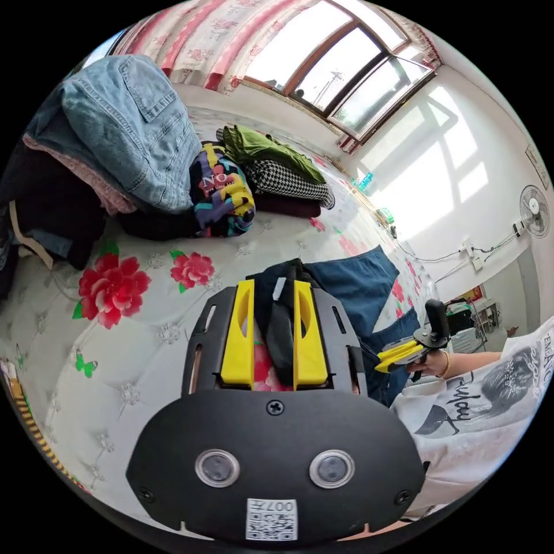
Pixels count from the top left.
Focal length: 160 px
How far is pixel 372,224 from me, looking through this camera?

1.028 meters

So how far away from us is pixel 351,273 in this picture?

0.484 meters

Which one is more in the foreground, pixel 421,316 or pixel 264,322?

pixel 264,322

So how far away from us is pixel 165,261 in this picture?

0.242 meters

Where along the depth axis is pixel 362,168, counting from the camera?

1.450 meters

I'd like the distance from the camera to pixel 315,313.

0.092 meters

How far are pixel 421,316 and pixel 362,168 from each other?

1.663 meters

